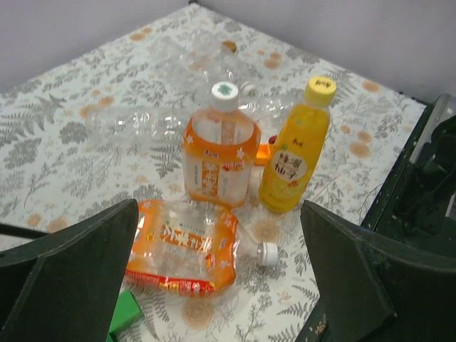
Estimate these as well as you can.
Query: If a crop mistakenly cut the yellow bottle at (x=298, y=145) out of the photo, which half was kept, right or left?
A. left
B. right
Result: A
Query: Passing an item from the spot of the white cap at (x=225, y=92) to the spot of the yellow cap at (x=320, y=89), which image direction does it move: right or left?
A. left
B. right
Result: B
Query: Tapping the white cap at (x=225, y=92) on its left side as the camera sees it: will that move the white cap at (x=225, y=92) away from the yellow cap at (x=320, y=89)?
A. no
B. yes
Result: A
